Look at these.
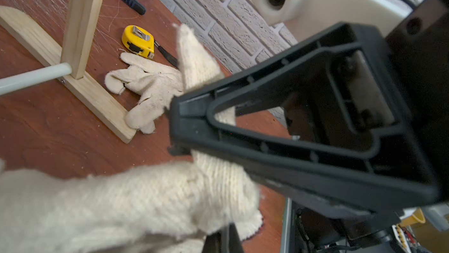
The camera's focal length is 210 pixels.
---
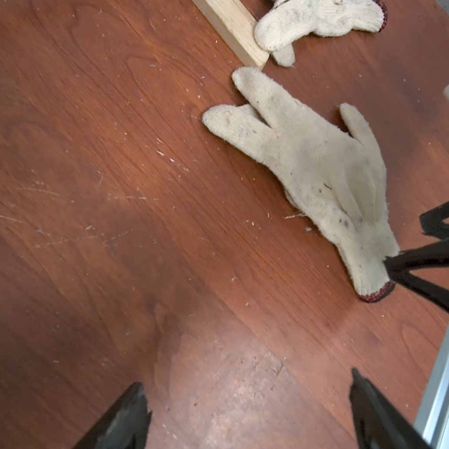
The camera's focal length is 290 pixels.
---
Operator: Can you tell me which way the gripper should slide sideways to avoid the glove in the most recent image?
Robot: left
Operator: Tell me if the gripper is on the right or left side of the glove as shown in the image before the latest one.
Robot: right
